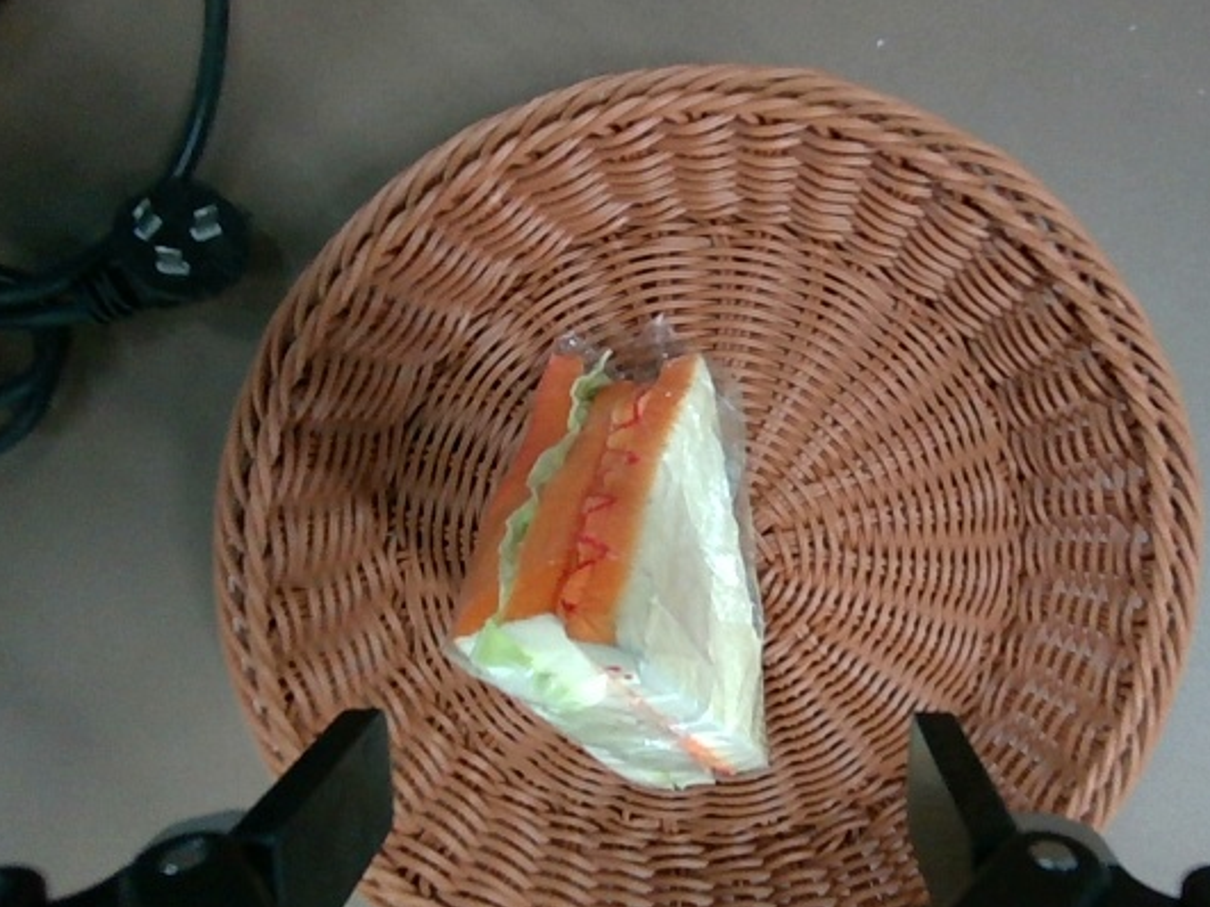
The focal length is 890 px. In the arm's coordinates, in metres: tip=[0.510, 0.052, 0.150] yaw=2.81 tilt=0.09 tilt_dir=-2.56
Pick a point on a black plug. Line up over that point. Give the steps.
Black plug: pixel (176, 242)
Where the gripper would land: (658, 670)
Error right in the picture ≈ -0.146 m
Error up in the picture ≈ 0.106 m
Picture right, in the arm's axes = (cos(yaw), sin(yaw)) = (cos(2.81), sin(2.81)) = (-0.946, 0.326)
Picture up, in the arm's axes = (-sin(yaw), cos(yaw)) = (-0.326, -0.946)
Move = error right × picture right + error up × picture up = -0.146 × (-0.946, 0.326) + 0.106 × (-0.326, -0.946) = (0.104, -0.148) m
Goal = tip + move = (0.510, 0.052) + (0.104, -0.148) = (0.614, -0.096) m
Length of the move = √(0.104² + (-0.148)²) = 0.181 m
Lined up before the move (within 0.02 m)? 0.181 ≥ 0.02, so no
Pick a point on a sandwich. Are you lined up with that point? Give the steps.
Sandwich: pixel (620, 573)
Where the gripper would land: (658, 670)
Error right in the picture ≈ -0.008 m
Error up in the picture ≈ 0.023 m
Picture right, in the arm's axes = (cos(yaw), sin(yaw)) = (cos(2.81), sin(2.81)) = (-0.946, 0.326)
Picture up, in the arm's axes = (-sin(yaw), cos(yaw)) = (-0.326, -0.946)
Move = error right × picture right + error up × picture up = -0.008 × (-0.946, 0.326) + 0.023 × (-0.326, -0.946) = (0.000, -0.024) m
Goal = tip + move = (0.510, 0.052) + (0.000, -0.024) = (0.510, 0.028) m
Length of the move = √(0.000² + (-0.024)²) = 0.024 m
Lined up (within 0.02 m)? 0.024 ≥ 0.02, so no
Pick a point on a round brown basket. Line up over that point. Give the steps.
Round brown basket: pixel (990, 342)
Where the gripper would land: (658, 670)
Error right in the picture ≈ 0.110 m
Error up in the picture ≈ 0.072 m
Picture right, in the arm's axes = (cos(yaw), sin(yaw)) = (cos(2.81), sin(2.81)) = (-0.946, 0.326)
Picture up, in the arm's axes = (-sin(yaw), cos(yaw)) = (-0.326, -0.946)
Move = error right × picture right + error up × picture up = 0.110 × (-0.946, 0.326) + 0.072 × (-0.326, -0.946) = (-0.128, -0.032) m
Goal = tip + move = (0.510, 0.052) + (-0.128, -0.032) = (0.382, 0.020) m
Length of the move = √((-0.128)² + (-0.032)²) = 0.132 m
Lined up before the move (within 0.02 m)? 0.132 ≥ 0.02, so no
